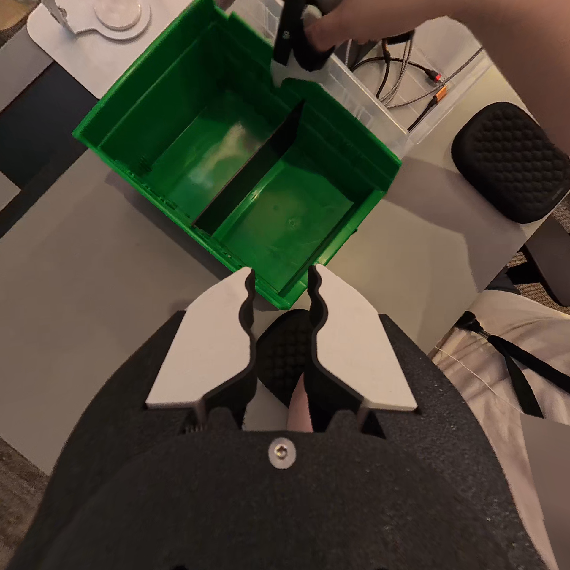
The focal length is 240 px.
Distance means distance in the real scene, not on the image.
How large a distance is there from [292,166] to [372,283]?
0.21 metres

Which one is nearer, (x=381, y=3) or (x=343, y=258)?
(x=381, y=3)

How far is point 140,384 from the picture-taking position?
0.217ft

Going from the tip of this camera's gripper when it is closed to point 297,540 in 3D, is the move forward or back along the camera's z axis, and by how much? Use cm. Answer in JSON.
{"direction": "back", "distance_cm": 10.5}

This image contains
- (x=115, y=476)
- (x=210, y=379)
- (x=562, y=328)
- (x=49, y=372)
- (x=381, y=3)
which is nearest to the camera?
(x=115, y=476)

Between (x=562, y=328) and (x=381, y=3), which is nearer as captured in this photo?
(x=381, y=3)

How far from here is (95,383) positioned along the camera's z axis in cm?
33.9

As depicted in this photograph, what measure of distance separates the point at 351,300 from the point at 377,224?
1.004 feet

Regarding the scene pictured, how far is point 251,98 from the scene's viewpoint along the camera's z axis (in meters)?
0.34

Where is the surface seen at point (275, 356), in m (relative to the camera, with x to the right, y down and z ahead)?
(-0.013, 0.101, 0.339)

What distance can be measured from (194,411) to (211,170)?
36.1 centimetres

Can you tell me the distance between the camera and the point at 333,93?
298mm

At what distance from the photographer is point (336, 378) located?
0.07m

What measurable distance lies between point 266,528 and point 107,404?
0.159ft

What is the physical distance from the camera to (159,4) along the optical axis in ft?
1.14

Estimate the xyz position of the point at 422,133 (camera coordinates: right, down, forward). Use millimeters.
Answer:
(186, -204, 323)

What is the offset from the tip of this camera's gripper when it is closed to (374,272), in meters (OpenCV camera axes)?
(0.139, -0.010, 0.222)

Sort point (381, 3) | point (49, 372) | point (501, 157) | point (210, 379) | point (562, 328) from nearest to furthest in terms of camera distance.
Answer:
point (210, 379) → point (381, 3) → point (562, 328) → point (49, 372) → point (501, 157)

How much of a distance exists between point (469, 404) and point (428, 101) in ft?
1.47

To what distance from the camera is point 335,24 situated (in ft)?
0.64

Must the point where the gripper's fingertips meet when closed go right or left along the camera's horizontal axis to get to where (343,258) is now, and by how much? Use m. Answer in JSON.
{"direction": "right", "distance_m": 0.090}

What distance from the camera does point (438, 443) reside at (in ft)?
0.18

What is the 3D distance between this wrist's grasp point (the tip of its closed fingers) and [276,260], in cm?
21.4

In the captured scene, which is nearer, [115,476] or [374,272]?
[115,476]

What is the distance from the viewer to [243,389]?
0.233 ft

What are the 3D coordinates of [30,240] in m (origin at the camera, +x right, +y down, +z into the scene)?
(-0.358, -0.063, 0.336)

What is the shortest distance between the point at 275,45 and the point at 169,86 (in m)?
0.15
